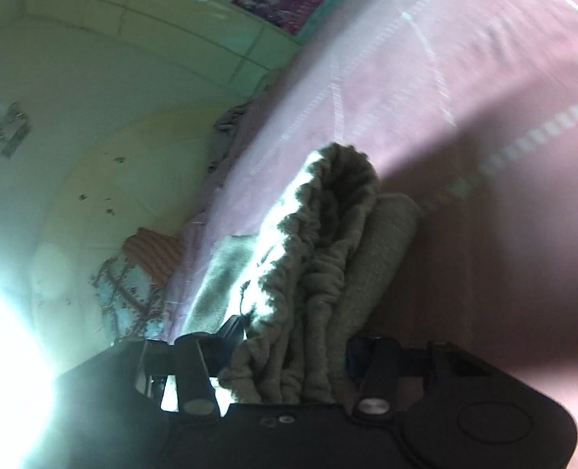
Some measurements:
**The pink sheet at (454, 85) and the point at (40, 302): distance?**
132.8 cm.

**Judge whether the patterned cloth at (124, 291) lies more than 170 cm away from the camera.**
No.

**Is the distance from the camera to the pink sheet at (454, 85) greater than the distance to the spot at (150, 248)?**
No.

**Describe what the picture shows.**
A black gripper has its jaws around a bunched grey-green cloth over a pink sheet, with more cloth in the background and a bright light at the left.

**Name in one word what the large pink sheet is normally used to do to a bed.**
Cover

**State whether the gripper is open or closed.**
Open, around bunched cloth

